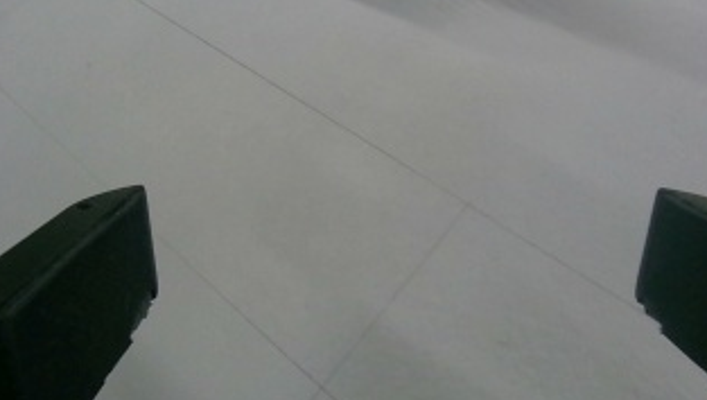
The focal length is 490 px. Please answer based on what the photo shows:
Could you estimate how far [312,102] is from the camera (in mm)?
241

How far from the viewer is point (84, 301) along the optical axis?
0.070 metres

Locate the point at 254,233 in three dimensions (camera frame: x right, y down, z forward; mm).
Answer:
(-42, 14, 211)

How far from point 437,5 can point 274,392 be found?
207 millimetres

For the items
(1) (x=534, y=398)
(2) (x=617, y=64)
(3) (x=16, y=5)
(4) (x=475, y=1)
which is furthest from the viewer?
(3) (x=16, y=5)

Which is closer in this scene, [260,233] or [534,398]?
[534,398]

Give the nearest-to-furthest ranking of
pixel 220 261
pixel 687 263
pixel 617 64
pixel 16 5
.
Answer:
1. pixel 687 263
2. pixel 220 261
3. pixel 617 64
4. pixel 16 5

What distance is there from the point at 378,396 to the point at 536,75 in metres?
0.161

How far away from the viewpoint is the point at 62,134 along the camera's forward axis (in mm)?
249

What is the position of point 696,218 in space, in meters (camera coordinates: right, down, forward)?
(0.056, 0.003, 0.079)

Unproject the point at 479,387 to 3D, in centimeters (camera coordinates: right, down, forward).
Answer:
(4.4, 6.5, 17.4)

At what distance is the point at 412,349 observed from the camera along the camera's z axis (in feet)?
0.598

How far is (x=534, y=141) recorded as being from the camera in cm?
21.6

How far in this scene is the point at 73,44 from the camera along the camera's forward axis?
281 millimetres

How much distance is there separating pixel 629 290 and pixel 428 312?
0.074m

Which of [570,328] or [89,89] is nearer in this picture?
[570,328]

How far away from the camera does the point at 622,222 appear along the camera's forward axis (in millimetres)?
195

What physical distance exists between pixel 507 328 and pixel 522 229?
41mm

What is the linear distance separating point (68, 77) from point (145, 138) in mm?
72

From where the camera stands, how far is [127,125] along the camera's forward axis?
0.247 metres

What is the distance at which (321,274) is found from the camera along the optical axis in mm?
199

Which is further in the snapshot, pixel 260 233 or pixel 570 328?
pixel 260 233

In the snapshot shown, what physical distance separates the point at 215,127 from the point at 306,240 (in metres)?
0.079
